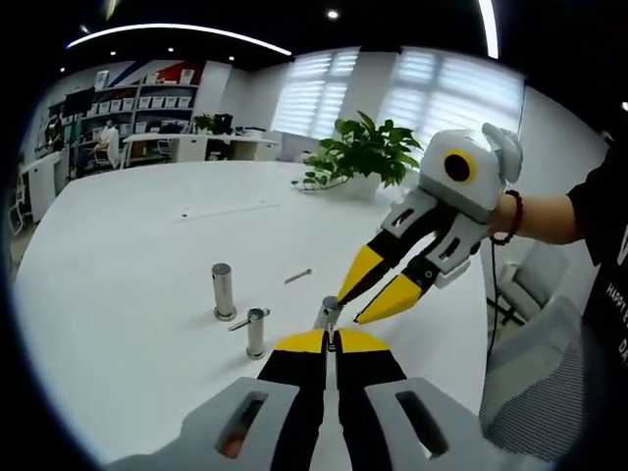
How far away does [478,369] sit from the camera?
0.195 m

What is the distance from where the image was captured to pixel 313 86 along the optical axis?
325.3 cm

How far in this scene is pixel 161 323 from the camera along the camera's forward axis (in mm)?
157

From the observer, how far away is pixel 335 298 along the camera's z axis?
0.189m

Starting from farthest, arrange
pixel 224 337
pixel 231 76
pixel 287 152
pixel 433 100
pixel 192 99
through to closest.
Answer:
pixel 231 76, pixel 192 99, pixel 433 100, pixel 287 152, pixel 224 337

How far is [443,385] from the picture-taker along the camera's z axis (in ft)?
0.571

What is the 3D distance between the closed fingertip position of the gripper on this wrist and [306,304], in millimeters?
148

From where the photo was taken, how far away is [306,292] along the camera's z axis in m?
0.279

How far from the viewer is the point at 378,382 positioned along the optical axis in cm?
6.1

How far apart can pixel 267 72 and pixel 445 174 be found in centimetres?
606.1

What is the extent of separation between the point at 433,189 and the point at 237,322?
0.238 metres

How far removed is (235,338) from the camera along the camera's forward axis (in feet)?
0.600

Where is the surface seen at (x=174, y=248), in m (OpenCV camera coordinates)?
(-0.242, 0.016, 0.266)

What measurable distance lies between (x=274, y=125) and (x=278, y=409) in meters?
4.965

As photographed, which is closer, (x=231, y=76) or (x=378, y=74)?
(x=378, y=74)

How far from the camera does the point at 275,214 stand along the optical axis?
0.487 m

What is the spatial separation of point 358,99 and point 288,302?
3276 millimetres

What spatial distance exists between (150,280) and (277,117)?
4796 mm

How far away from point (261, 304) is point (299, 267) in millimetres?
105

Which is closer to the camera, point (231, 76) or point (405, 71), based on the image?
point (405, 71)

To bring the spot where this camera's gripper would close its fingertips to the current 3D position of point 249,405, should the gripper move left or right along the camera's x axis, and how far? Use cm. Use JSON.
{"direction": "left", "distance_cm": 2.8}

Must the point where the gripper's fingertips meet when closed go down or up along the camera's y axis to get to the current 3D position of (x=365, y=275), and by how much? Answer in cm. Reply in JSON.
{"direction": "up", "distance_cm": 3.2}

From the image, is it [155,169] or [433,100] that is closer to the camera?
[155,169]

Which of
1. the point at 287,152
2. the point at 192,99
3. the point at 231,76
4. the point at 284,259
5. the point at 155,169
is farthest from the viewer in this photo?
the point at 231,76

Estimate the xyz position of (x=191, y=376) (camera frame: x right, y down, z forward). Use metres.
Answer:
(-0.120, 0.124, 0.126)

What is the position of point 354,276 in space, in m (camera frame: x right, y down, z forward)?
(0.021, 0.028, 0.152)

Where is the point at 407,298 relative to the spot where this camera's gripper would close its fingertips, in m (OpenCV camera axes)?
(0.052, -0.017, 0.015)
